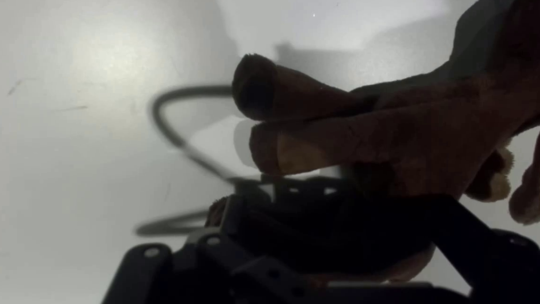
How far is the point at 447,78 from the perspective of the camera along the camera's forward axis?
205 millimetres

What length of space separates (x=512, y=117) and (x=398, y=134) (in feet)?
0.152

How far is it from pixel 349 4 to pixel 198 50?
8.6 cm

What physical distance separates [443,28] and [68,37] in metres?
0.205

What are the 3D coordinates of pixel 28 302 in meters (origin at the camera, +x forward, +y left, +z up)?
(0.212, 0.148, -0.093)

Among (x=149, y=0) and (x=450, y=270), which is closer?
(x=149, y=0)

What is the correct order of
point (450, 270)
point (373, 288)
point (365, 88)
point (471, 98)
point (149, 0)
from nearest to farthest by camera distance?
point (373, 288) → point (471, 98) → point (149, 0) → point (365, 88) → point (450, 270)

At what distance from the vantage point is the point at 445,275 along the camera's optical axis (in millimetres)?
236

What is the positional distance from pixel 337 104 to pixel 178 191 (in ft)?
0.346

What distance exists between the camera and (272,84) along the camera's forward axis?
0.160 meters

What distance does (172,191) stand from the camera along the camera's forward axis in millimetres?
205

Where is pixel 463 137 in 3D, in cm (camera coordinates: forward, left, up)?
(14.2, -8.0, 0.6)

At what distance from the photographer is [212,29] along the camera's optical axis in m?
0.187

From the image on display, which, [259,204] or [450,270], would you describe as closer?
[259,204]

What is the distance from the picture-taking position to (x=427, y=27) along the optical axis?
0.197 metres

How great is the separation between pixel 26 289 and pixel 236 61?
7.34 inches

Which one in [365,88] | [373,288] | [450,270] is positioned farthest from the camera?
[450,270]

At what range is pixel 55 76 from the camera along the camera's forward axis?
0.185 m

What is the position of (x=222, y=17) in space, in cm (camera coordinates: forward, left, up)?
(18.6, 2.5, 7.2)

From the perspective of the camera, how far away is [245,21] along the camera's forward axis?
187mm

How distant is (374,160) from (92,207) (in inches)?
6.34

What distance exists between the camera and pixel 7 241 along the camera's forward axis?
0.202 metres

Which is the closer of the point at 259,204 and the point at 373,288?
the point at 373,288
